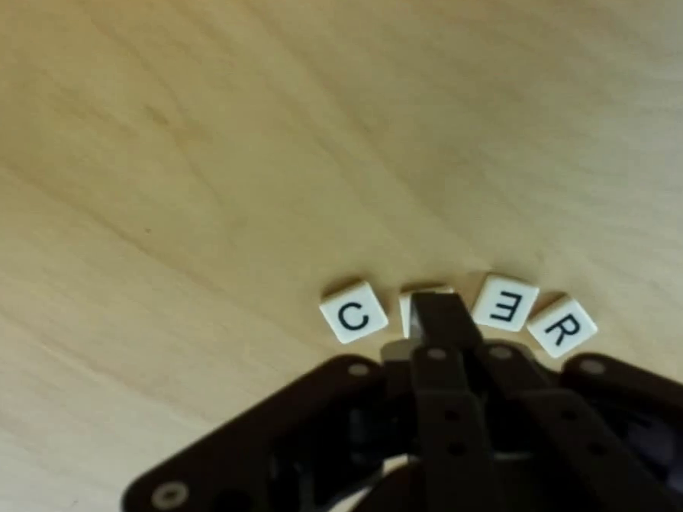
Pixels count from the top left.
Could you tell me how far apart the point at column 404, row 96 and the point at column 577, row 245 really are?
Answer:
approx. 7.8 centimeters
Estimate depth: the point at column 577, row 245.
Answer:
approx. 18.9 centimeters
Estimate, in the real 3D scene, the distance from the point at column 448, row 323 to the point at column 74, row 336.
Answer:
approx. 13.4 centimeters
